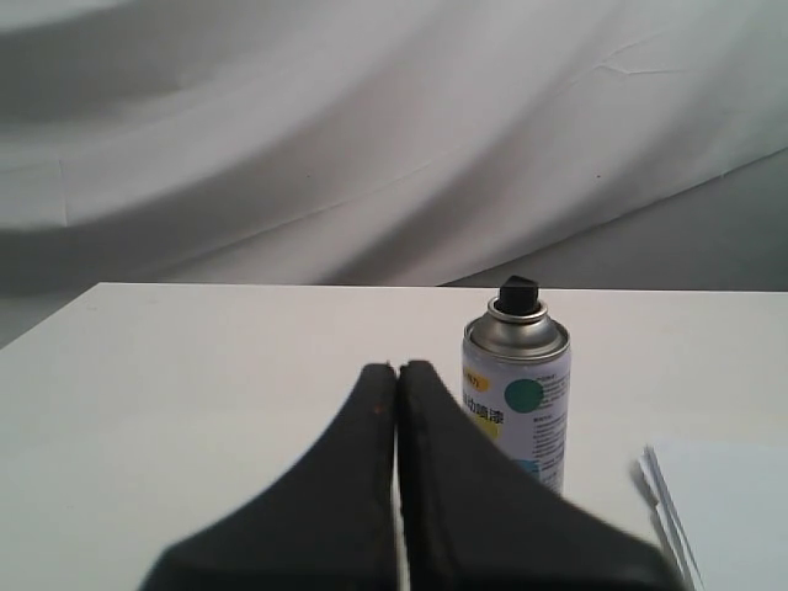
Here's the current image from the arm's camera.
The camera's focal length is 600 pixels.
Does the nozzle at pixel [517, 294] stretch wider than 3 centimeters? No
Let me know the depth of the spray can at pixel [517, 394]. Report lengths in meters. Roughly 0.293 meters.
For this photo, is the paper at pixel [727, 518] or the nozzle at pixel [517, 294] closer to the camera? The nozzle, it seems.
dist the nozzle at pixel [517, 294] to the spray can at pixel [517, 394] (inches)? They're about 2.0 inches apart.
